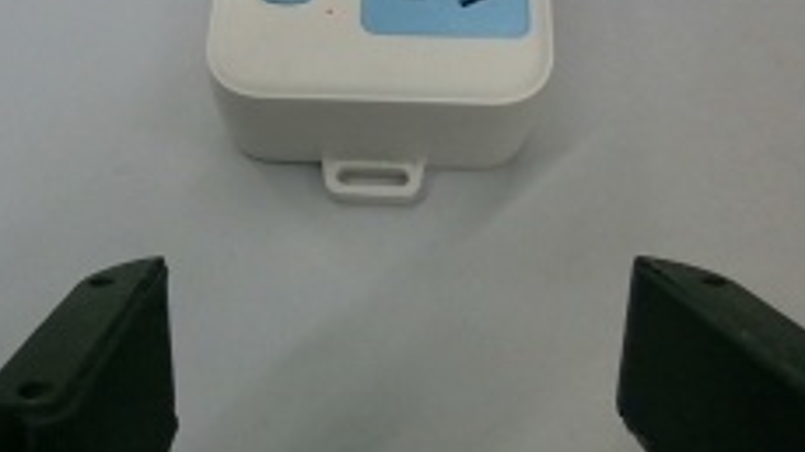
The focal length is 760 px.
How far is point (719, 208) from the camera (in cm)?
17.2
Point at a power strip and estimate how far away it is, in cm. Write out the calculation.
Location: (379, 36)
Endpoints: (211, 19), (551, 19)
Size in the image = 551 - 211 = 340 px
Physical size: about 7.1 cm
Depth = focal length * physical size / size in the image = 760 * 7.1 / 340 = 15.9 cm
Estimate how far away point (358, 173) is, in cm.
17.3
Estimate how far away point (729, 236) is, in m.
0.169
